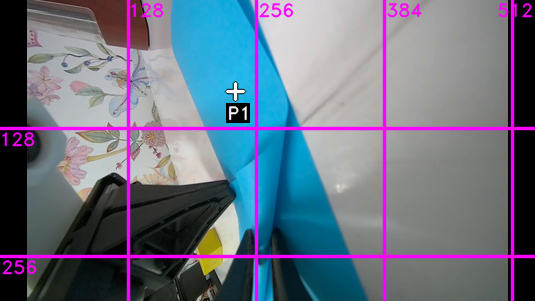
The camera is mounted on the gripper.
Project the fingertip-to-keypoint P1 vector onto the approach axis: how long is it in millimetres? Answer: 19 mm.
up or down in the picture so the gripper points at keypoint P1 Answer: Up.
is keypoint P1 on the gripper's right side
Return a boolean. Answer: False
